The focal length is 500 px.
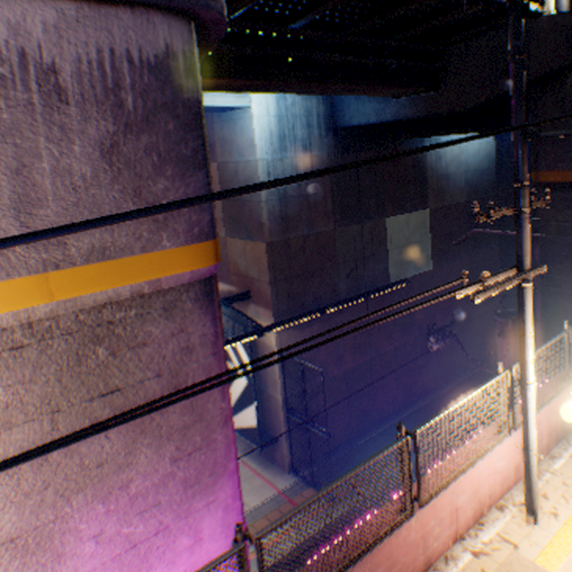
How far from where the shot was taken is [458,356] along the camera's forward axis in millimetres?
26291

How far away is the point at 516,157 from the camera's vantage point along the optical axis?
261 inches

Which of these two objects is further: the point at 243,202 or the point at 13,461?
the point at 243,202

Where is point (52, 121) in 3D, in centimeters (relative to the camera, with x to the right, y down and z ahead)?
(-237, -174, 545)

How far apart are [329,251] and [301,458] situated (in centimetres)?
817

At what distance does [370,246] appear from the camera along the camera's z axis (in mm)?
21439

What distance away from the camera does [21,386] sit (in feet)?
19.2

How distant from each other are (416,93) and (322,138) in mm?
4539

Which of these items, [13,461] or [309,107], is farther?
[309,107]

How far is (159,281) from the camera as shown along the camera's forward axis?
6.41 metres

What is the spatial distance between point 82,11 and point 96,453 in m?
4.87

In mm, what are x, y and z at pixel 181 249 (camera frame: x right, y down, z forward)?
(-1248, -488, 6468)

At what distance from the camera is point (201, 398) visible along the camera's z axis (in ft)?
23.2

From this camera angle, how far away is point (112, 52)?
5605 mm

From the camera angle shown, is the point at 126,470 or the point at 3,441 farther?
the point at 126,470

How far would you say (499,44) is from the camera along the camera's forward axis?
1270 centimetres

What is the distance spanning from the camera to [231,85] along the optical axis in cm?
1169

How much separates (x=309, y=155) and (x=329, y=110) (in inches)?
82.4

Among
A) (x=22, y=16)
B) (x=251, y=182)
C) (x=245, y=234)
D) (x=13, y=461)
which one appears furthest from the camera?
(x=245, y=234)

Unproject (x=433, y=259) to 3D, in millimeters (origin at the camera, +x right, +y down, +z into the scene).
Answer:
(7302, -1345, 23980)

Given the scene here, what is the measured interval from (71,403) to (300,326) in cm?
1409

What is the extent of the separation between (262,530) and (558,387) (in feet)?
22.2

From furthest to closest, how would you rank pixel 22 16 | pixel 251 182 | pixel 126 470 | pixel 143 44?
pixel 251 182, pixel 126 470, pixel 143 44, pixel 22 16
